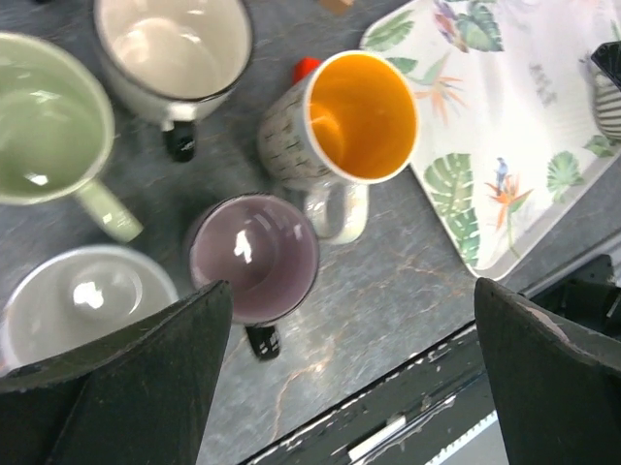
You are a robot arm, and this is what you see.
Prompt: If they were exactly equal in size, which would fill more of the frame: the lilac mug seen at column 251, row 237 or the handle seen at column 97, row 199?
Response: The handle.

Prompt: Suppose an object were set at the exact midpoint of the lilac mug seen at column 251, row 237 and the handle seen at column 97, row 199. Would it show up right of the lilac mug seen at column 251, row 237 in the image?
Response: No.

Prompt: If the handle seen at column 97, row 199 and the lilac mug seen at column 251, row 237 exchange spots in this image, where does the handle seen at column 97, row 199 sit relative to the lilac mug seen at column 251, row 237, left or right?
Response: Right.

